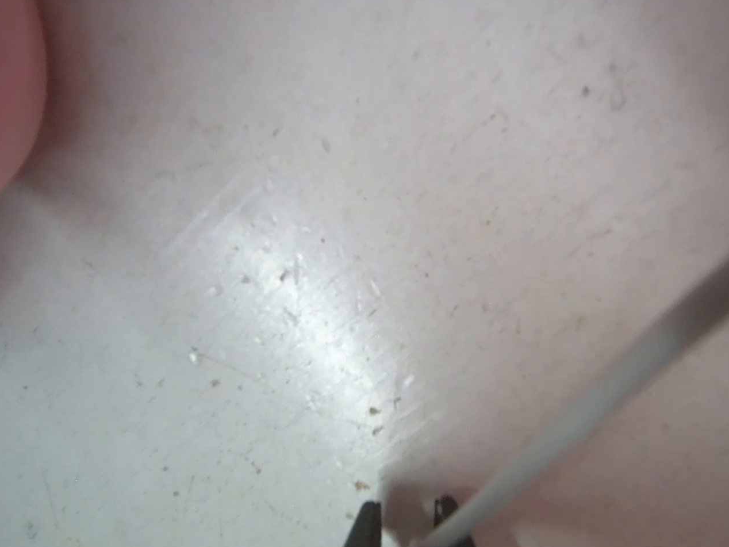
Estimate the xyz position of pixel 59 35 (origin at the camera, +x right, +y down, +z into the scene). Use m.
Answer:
(-0.074, -0.055, 0.109)

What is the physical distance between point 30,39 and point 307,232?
7.2 centimetres

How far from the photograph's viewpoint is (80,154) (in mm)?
112

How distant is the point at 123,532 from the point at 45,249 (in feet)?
0.281

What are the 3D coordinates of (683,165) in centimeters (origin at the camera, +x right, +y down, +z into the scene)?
(5.9, -1.9, 6.7)

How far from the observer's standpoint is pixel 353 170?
0.088m

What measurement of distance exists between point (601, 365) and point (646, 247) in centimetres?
2.4

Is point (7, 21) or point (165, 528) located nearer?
point (7, 21)

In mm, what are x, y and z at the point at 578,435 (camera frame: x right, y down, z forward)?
(47, 34, 79)

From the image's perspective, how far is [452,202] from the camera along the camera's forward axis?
0.082m

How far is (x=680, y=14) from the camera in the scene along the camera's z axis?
2.55 inches

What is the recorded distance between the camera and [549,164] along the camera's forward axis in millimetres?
74

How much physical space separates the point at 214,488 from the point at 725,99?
14.7 cm

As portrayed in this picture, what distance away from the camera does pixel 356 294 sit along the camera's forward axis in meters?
0.092

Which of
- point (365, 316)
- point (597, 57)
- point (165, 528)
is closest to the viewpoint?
point (597, 57)

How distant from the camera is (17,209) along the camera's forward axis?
0.401 feet

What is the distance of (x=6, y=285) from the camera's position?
12.9cm

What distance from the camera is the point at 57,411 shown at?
131 mm

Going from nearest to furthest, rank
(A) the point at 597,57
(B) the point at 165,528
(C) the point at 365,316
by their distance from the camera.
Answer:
1. (A) the point at 597,57
2. (C) the point at 365,316
3. (B) the point at 165,528

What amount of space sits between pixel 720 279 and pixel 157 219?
0.418 ft

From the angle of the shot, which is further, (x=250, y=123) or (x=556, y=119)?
(x=250, y=123)

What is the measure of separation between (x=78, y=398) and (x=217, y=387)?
5.0cm

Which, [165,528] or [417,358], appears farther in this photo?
[165,528]
